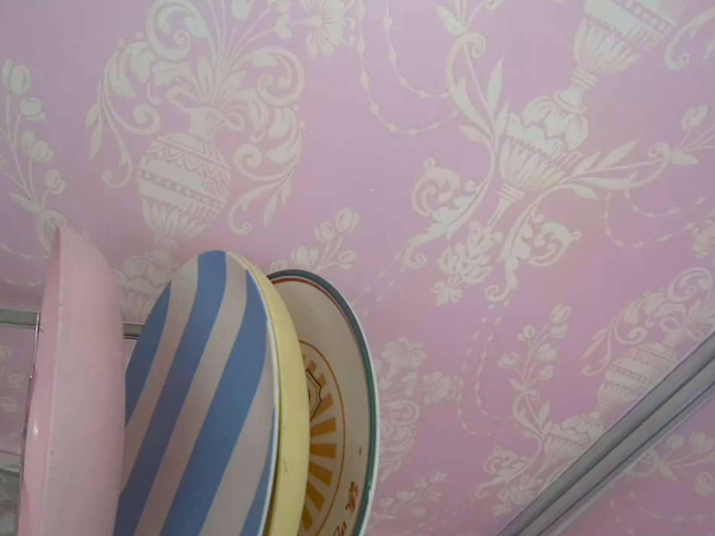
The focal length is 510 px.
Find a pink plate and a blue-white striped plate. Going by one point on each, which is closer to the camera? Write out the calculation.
Pink plate: at (75, 414), depth ≈ 16.8 cm
Blue-white striped plate: at (201, 426), depth ≈ 26.5 cm
Comparison: 16.8 < 26.5
Closer: pink plate
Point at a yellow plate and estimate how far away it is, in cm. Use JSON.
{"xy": [286, 505], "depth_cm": 20.3}
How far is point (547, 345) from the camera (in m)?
0.580
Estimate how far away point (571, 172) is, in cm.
46.8
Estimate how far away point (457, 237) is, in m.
0.500
